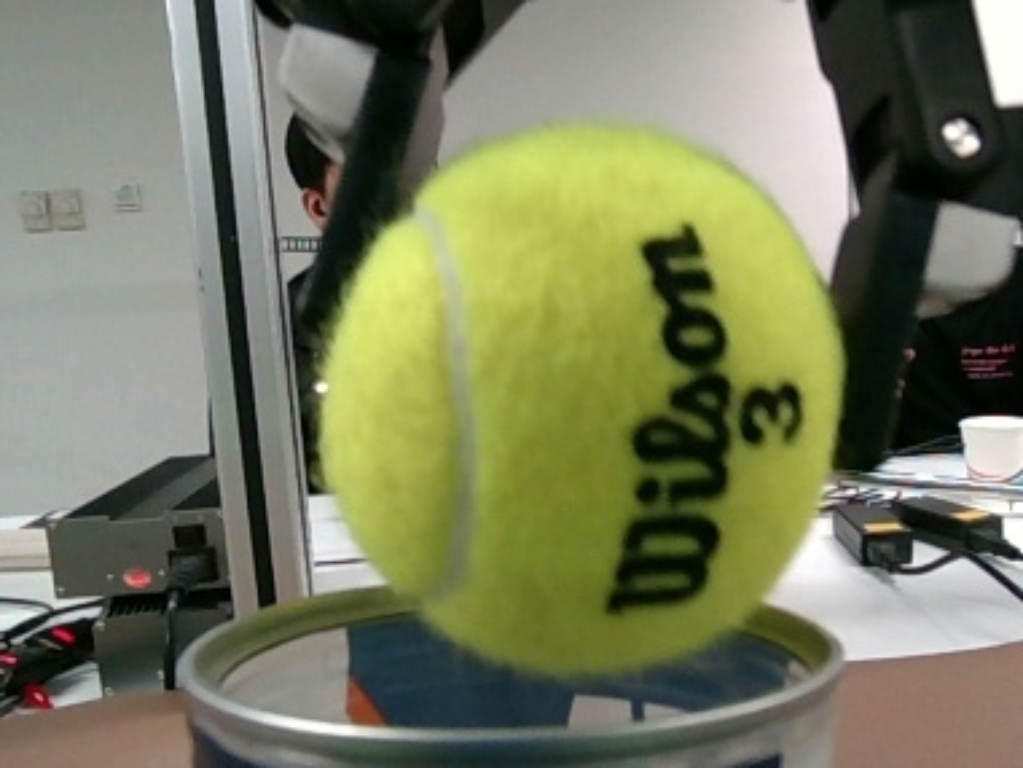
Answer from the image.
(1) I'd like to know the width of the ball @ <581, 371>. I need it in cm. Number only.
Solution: 4.6
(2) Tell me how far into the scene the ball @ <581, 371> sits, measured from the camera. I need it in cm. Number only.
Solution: 8.1
